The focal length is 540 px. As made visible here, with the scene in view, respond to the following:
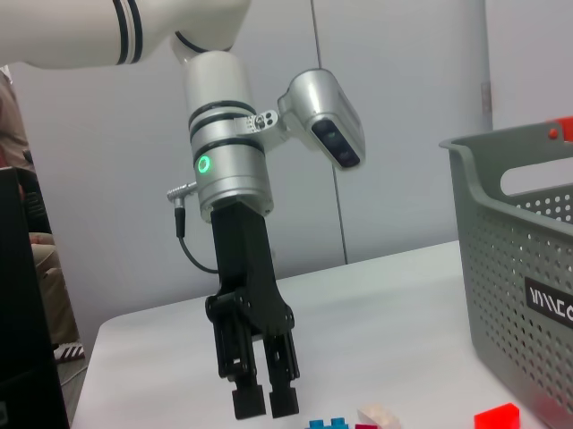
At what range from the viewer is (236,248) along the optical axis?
1.330 ft

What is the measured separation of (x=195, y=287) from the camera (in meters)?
0.80

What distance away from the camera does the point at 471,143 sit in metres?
0.49

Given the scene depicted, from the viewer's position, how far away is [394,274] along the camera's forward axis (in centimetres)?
72.5

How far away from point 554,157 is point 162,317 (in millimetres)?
496

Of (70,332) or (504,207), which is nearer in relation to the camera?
(504,207)

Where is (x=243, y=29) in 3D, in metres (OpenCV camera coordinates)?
(-0.065, -0.250, 0.728)

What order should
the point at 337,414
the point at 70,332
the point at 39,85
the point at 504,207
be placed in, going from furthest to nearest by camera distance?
the point at 70,332
the point at 39,85
the point at 337,414
the point at 504,207

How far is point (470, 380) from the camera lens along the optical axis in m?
0.46

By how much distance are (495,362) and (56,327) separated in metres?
2.12

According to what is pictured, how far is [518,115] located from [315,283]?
0.38 metres

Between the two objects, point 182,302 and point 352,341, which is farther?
point 182,302

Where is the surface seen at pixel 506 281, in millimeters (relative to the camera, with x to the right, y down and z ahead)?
(156, 47, 397)

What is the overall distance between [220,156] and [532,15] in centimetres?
53.6

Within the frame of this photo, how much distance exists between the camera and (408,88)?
0.79m

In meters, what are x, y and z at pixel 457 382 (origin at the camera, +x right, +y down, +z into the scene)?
(0.141, 0.140, 0.464)

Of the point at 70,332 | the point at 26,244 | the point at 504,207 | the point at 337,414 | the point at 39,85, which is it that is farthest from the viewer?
the point at 70,332

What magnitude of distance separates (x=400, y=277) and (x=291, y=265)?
0.18 metres

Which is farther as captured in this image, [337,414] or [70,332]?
[70,332]

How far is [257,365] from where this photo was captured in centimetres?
54.4

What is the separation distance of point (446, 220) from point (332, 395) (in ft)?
1.49

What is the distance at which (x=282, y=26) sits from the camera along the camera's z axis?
0.74 m

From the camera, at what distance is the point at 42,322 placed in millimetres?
595
